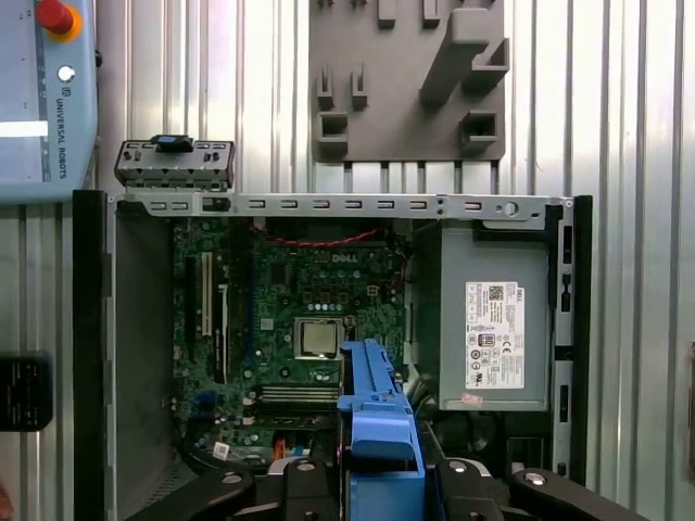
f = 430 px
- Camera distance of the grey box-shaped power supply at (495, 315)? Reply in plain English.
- Roughly 30.9 cm from the viewpoint.
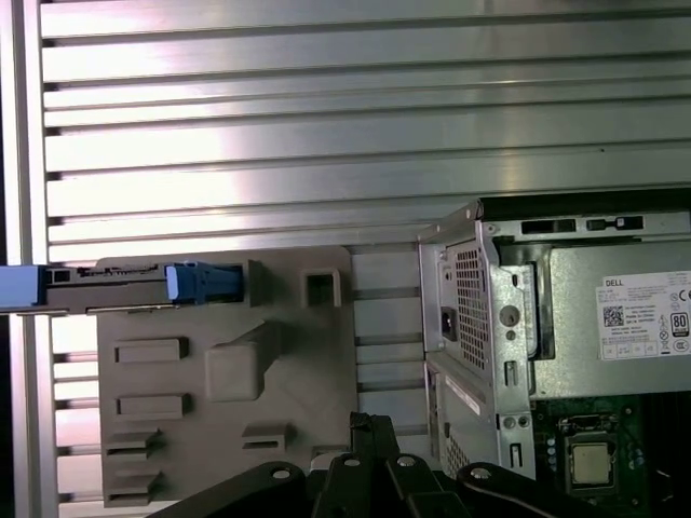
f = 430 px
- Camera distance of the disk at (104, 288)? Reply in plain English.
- Roughly 21.5 cm from the viewpoint.
